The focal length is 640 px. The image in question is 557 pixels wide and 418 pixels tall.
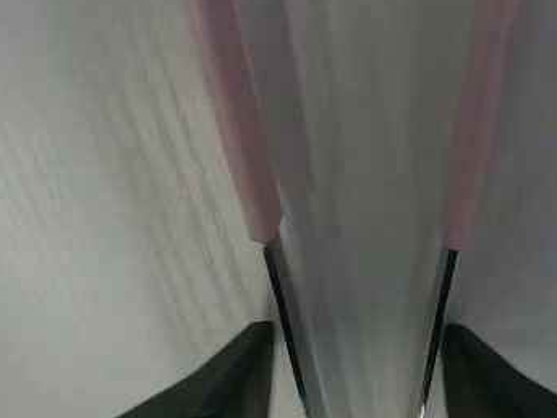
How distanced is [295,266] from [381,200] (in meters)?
0.025

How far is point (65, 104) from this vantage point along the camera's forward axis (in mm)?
141

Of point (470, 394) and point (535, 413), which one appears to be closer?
point (535, 413)

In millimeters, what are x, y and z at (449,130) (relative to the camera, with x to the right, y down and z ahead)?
(35, -16, 127)

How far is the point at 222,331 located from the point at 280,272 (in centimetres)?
2.2

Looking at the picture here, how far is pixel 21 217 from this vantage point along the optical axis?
6.03 inches

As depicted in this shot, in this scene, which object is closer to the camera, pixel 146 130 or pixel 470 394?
pixel 470 394

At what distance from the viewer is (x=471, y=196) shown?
0.131 metres

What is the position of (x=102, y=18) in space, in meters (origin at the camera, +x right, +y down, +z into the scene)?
(-0.034, -0.037, 0.133)

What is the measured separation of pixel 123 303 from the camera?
157mm

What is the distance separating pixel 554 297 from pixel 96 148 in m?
0.106

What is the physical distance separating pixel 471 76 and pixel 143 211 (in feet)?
0.252

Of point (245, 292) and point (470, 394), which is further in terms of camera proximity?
point (245, 292)

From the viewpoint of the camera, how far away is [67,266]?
6.14 inches

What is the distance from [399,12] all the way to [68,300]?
0.102 metres

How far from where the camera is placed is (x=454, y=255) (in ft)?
0.448

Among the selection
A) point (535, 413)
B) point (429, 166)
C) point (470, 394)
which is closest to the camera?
point (535, 413)

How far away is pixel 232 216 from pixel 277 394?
0.159 feet

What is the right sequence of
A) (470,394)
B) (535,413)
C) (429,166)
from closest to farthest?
(535,413) → (470,394) → (429,166)

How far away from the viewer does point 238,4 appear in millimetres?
127

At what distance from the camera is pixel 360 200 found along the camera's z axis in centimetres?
13.6

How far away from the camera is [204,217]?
14.5cm

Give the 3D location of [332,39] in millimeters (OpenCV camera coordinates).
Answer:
(11, -33, 126)
